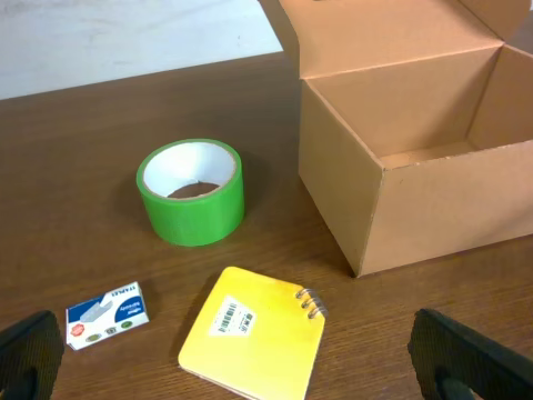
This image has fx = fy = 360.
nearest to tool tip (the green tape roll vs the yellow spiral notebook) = yellow spiral notebook
